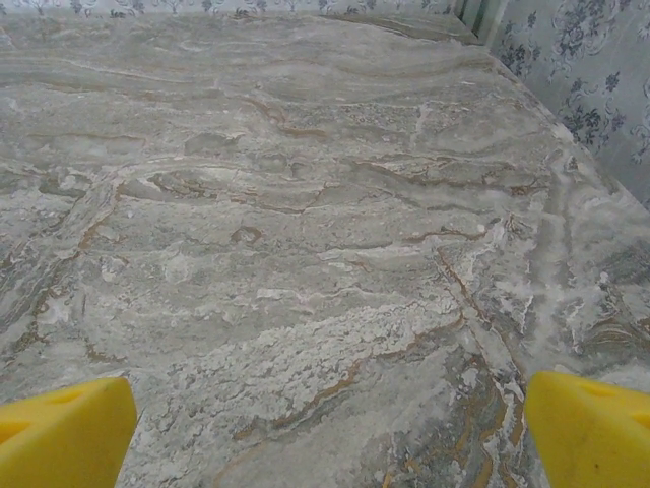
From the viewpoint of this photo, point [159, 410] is 6 in away.
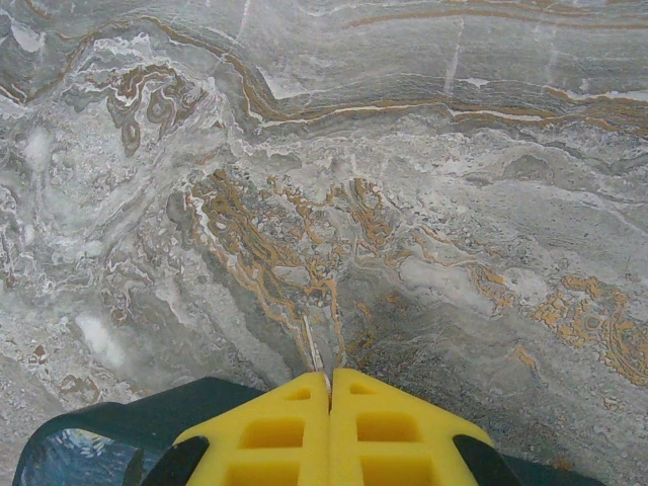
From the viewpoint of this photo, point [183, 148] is 8 in away.
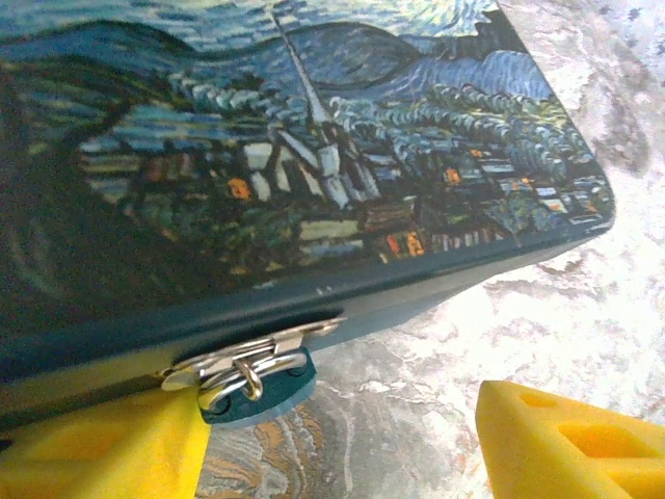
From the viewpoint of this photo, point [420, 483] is 5 in away.
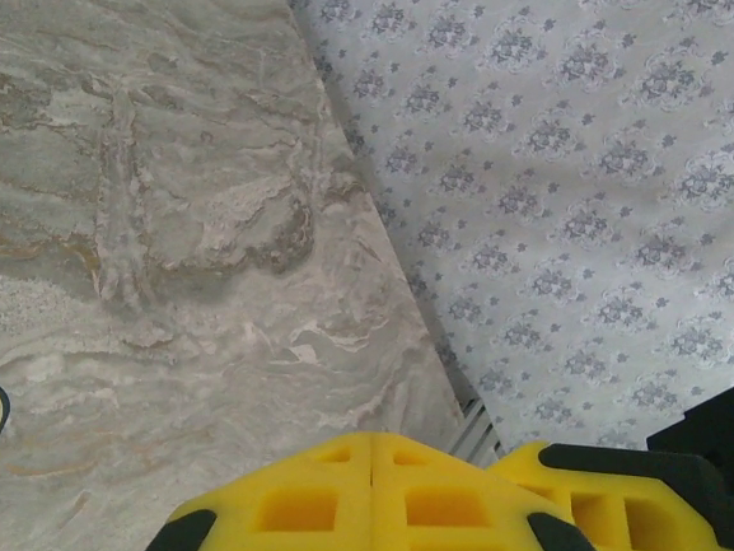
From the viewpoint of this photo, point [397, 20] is 26 in away.
